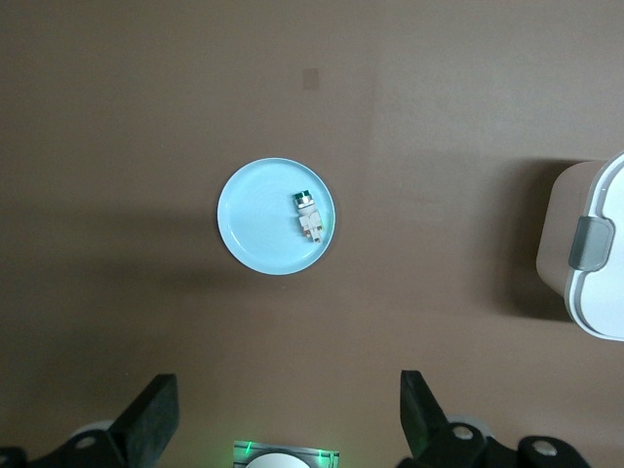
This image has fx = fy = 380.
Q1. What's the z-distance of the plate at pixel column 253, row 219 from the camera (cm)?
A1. The depth is 60.3 cm.

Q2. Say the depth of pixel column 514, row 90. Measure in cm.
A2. Maybe 54.5 cm.

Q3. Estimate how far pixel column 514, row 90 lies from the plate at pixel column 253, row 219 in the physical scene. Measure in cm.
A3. About 43.3 cm, straight-line.

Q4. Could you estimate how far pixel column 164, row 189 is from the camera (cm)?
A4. Close to 60.3 cm.

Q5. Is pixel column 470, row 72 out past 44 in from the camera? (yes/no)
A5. No

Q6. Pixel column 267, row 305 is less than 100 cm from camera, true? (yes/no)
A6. Yes

